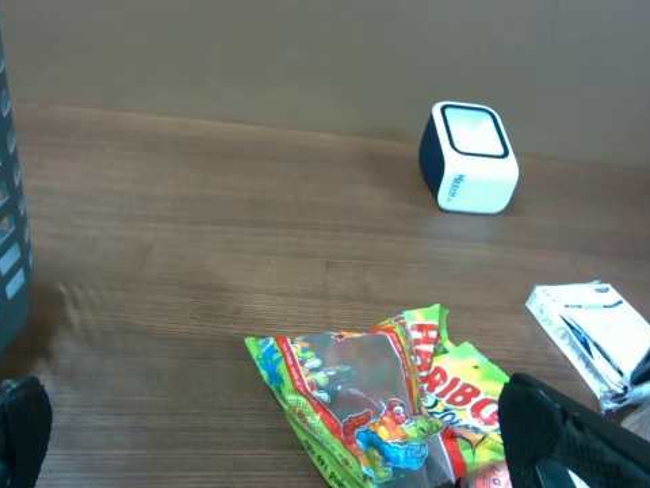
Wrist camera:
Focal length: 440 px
[request] Before the grasp: does the white barcode scanner fit within a 300 mm grip aperture?
[reply] Yes
[request] What's the camera depth reading for the white barcode scanner in millimetres? Reply in plain English.
[reply] It's roughly 483 mm from the lens.
